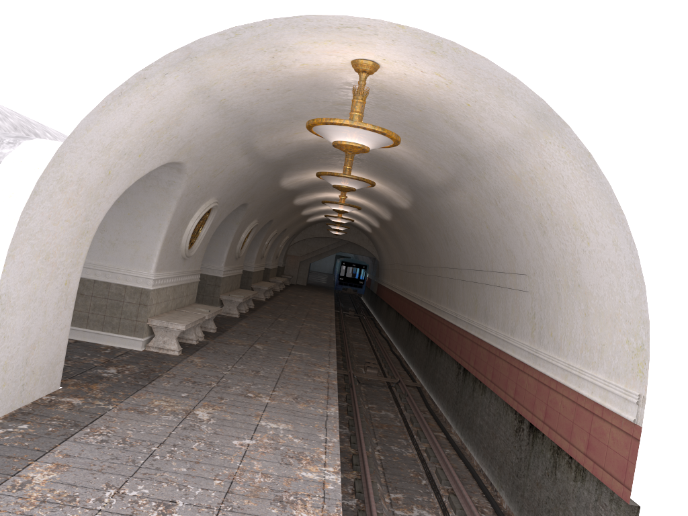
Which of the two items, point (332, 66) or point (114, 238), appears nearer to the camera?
point (332, 66)

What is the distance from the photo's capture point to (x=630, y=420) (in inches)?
207

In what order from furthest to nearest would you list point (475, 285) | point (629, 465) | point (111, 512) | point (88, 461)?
1. point (475, 285)
2. point (629, 465)
3. point (88, 461)
4. point (111, 512)

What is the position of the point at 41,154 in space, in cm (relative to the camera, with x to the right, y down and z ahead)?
(-366, -126, 722)

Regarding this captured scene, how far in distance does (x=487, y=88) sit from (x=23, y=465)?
5.07 m

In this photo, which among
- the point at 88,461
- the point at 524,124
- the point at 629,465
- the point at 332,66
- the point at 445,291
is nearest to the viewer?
the point at 88,461

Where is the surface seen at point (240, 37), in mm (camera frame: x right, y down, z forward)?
(-917, -1962, 5297)

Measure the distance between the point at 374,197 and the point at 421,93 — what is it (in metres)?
10.5

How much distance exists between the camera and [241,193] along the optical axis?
1250 cm

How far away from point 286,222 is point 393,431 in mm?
13470

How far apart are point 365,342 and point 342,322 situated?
2.97m

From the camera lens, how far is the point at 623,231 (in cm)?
524

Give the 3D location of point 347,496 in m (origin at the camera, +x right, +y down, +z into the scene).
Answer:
(0.04, 3.04, 7.61)

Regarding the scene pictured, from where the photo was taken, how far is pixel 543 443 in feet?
24.2

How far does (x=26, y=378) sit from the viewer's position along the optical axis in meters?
5.80

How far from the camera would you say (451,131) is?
24.6 ft

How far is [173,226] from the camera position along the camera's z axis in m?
9.58

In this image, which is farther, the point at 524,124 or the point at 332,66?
the point at 332,66

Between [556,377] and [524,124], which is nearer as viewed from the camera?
[524,124]

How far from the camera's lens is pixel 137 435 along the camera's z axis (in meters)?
5.58

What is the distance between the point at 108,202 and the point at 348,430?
6.02 meters

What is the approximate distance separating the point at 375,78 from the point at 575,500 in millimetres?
5046

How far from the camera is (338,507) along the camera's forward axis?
4730 mm
